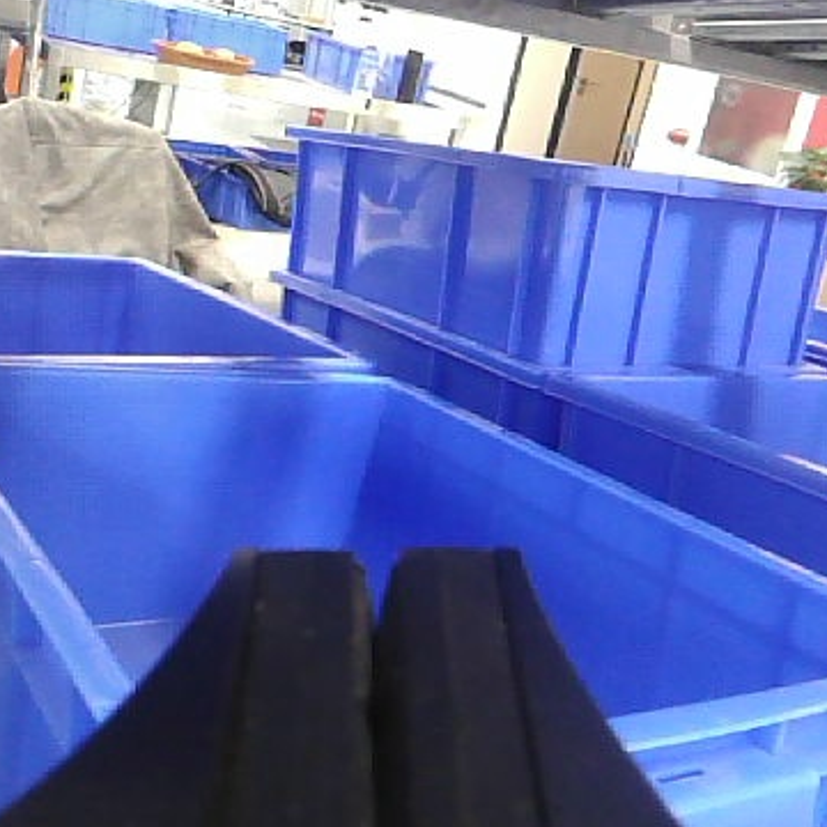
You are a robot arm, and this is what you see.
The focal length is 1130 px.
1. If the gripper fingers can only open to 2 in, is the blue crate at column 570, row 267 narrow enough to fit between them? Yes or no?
No
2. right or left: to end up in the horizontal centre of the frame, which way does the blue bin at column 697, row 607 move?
Left
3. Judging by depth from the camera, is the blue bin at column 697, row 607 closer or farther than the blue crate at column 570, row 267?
Closer
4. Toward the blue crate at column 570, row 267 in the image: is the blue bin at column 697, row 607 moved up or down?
Up
